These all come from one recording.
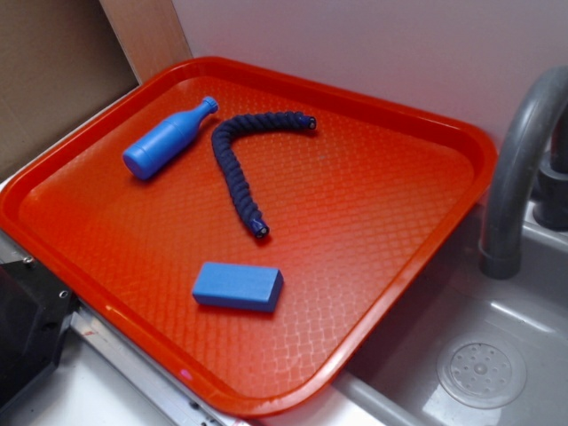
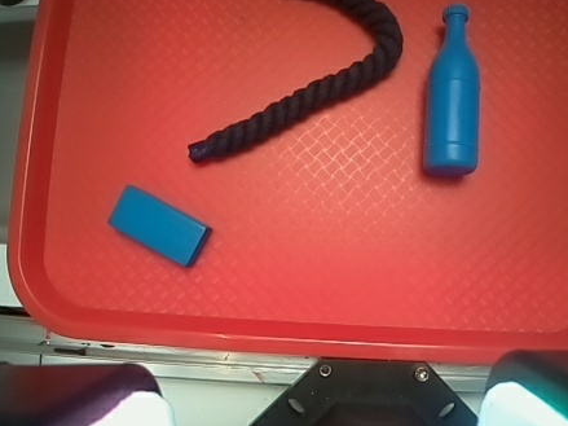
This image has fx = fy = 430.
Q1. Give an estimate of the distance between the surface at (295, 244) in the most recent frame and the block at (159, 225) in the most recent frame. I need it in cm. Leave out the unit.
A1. 9.2

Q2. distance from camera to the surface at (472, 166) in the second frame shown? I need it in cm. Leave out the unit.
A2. 27.2

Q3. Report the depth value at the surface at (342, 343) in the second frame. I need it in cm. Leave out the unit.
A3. 26.7

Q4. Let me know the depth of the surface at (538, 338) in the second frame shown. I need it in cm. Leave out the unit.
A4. 26.8

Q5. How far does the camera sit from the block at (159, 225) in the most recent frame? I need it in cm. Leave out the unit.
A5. 29.1

